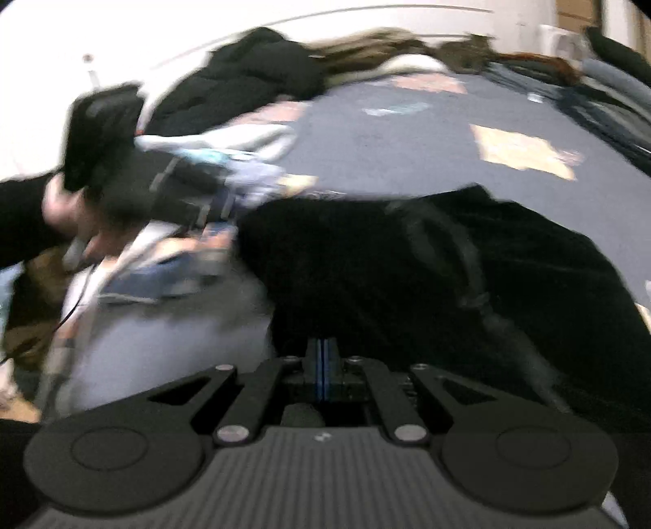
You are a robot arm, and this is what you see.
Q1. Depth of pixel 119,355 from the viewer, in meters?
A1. 0.315 m

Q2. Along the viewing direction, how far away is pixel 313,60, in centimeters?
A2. 81.3 cm

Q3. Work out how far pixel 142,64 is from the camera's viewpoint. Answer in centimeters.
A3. 96.8 cm

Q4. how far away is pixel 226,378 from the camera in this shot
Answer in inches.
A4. 3.2 in

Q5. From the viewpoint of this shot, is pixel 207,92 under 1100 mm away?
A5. yes

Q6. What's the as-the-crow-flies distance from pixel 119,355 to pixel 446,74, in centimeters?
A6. 127.5 cm

